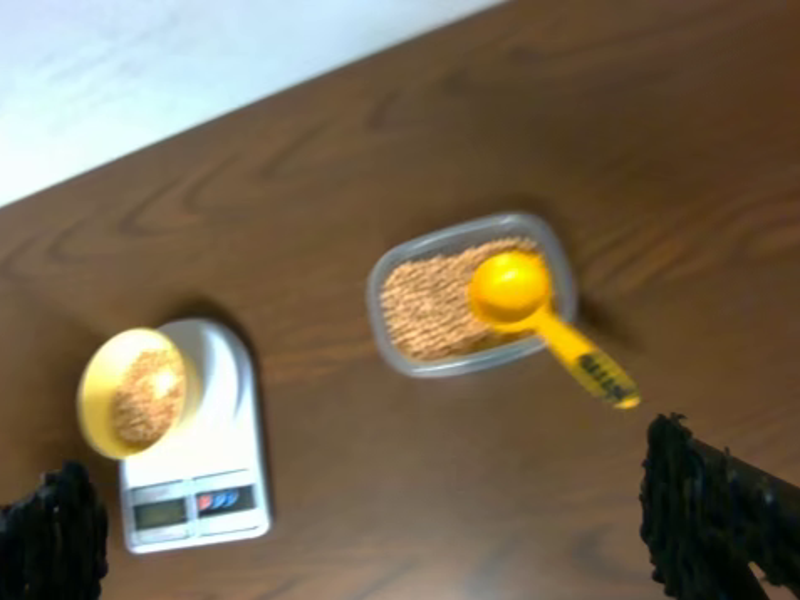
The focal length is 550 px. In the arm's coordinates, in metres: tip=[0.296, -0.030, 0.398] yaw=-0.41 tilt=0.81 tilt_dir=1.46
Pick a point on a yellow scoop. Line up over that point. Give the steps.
Yellow scoop: at (512, 279)
Where the gripper would land: (499, 491)
Error right in the image ≈ 0.028 m
Error up in the image ≈ 0.166 m
Image right, in the arm's axes = (cos(yaw), sin(yaw)) = (cos(-0.41), sin(-0.41)) = (0.917, -0.399)
Image up, in the arm's axes = (-sin(yaw), cos(yaw)) = (0.399, 0.917)
Move = error right × image right + error up × image up = 0.028 × (0.917, -0.399) + 0.166 × (0.399, 0.917) = (0.092, 0.141) m
Goal = tip + move = (0.296, -0.030) + (0.092, 0.141) = (0.388, 0.111) m
Length of the move = √(0.092² + 0.141²) = 0.168 m
Lined up already (within 0.02 m)? 0.168 ≥ 0.02, so no
